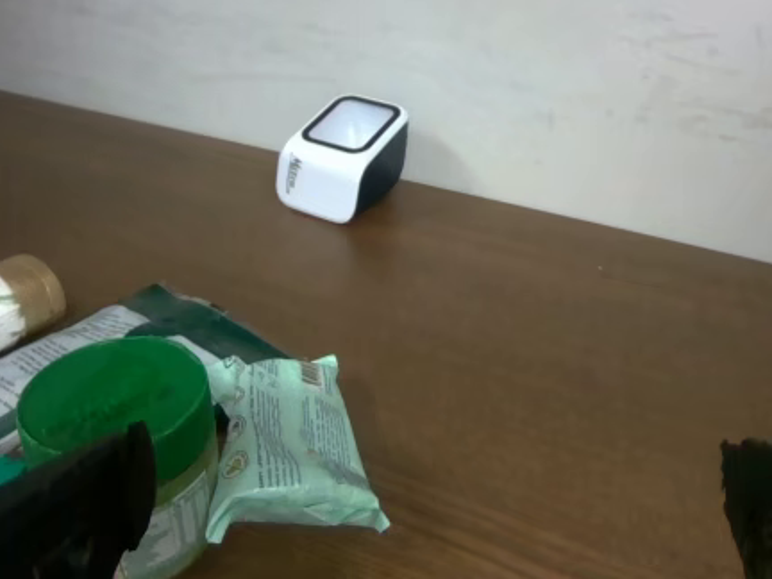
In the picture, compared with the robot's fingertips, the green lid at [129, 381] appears higher.
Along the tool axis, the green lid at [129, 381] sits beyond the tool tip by 0.11 m.
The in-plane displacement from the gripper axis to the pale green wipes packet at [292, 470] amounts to 0.06 m to the left and 0.12 m down.
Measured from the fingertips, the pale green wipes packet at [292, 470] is 0.17 m away.
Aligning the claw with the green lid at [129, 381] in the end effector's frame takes 0.12 m to the left and 0.07 m down.
